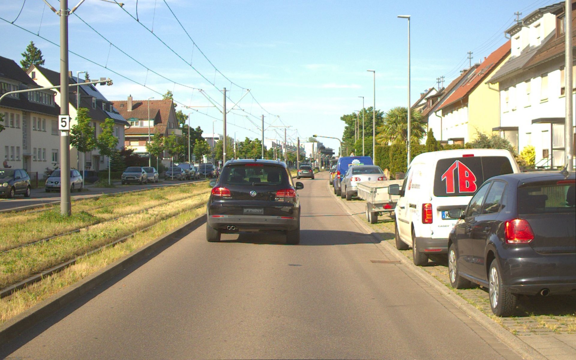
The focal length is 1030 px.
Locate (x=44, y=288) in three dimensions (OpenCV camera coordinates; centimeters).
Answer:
(-290, 134, 1237)

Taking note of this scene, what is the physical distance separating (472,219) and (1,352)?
20.5ft

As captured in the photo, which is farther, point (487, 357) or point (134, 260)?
point (134, 260)

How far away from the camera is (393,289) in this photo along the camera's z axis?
13.4m

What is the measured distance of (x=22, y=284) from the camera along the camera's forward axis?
12952 mm

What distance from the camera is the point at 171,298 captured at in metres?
12.1

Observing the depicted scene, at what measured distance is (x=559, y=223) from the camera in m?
9.96

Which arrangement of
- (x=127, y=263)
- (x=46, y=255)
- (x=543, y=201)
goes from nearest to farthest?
(x=543, y=201), (x=127, y=263), (x=46, y=255)

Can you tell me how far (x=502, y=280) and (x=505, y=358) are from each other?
75.9 inches

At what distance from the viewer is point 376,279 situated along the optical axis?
14751 millimetres

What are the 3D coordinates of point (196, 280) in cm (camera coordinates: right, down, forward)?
(-122, 140, 1394)

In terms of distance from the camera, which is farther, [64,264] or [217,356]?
[64,264]

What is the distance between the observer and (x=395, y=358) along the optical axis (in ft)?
27.9

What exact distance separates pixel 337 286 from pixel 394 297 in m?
1.24

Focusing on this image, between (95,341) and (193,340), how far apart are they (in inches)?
33.9

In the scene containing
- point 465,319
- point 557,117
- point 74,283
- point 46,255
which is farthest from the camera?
point 557,117

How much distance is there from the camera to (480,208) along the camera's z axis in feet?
40.3

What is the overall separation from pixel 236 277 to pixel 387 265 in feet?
10.9

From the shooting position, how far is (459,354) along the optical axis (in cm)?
876

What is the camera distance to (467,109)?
78404 millimetres

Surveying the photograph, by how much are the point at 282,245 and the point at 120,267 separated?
5931 mm

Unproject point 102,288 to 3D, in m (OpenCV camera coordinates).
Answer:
(-2.22, 1.35, 12.42)
